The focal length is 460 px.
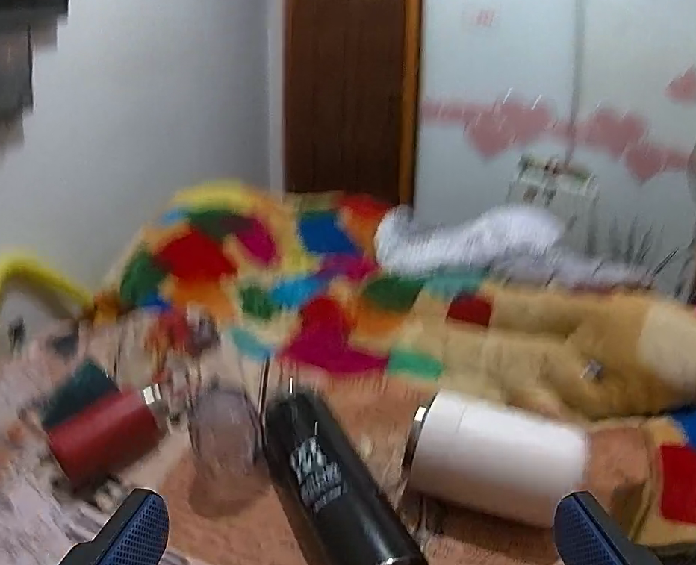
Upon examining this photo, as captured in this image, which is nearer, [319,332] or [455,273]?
[319,332]

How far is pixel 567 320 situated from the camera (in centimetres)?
67.1

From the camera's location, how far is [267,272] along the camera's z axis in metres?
0.96

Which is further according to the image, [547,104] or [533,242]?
[547,104]

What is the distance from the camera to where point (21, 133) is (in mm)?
1181

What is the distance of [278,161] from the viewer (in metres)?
3.03

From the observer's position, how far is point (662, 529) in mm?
409

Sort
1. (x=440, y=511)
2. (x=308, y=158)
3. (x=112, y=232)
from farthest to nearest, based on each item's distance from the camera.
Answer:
(x=308, y=158) > (x=112, y=232) > (x=440, y=511)

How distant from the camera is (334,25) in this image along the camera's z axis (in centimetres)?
255.4

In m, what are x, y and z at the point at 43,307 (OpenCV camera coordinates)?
(-1.075, 0.041, 1.384)

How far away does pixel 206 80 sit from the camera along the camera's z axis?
7.135 feet

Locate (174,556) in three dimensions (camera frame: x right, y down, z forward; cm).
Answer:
(-14.1, 21.1, 30.1)

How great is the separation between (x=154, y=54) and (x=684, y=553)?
230.7cm

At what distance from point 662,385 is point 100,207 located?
6.020ft

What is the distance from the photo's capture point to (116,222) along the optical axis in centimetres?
172.0

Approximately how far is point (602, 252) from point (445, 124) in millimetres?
950

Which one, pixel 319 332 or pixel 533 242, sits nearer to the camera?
pixel 319 332

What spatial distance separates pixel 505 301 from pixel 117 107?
1645 millimetres

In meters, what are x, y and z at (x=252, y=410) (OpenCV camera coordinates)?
(-0.077, 0.100, 0.354)

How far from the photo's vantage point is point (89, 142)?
1.50 meters

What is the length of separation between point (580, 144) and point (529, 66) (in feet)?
1.38

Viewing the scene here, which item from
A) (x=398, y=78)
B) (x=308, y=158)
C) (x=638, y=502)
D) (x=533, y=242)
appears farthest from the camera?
(x=308, y=158)

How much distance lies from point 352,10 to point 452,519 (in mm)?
2859
